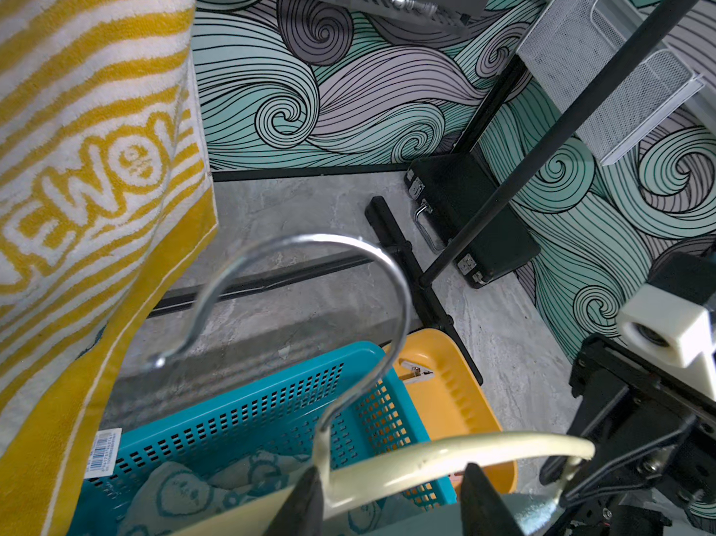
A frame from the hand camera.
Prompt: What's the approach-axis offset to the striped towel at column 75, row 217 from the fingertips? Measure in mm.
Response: 119 mm

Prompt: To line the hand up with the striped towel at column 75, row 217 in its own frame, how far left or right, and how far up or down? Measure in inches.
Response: left: 7.0 in; up: 1.5 in

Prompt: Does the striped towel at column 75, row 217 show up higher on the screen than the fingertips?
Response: yes

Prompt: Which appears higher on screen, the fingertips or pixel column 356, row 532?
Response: the fingertips

